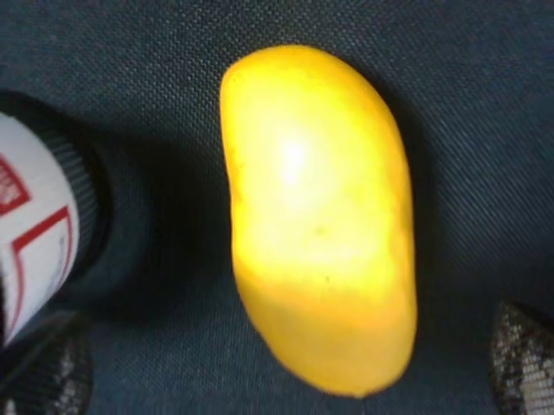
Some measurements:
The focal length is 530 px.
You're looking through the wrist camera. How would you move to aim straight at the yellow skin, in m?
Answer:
right: 0.010 m, up: 0.027 m
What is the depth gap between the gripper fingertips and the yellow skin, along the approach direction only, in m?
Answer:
0.047 m
